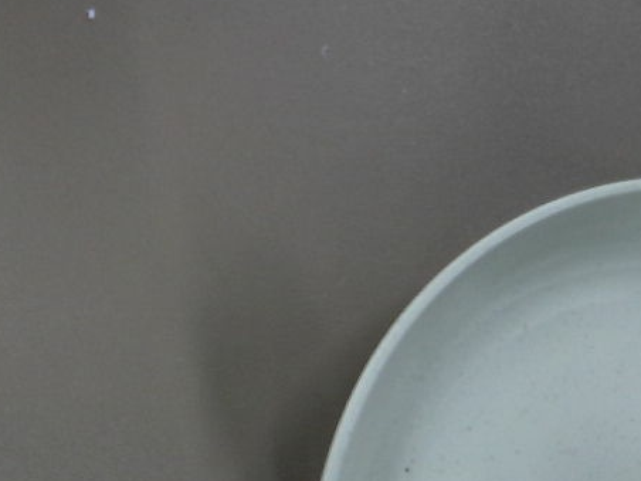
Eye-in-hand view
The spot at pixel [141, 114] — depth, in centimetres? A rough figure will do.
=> 16
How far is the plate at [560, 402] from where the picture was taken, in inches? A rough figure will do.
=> 7
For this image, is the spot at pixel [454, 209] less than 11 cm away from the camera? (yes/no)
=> No.
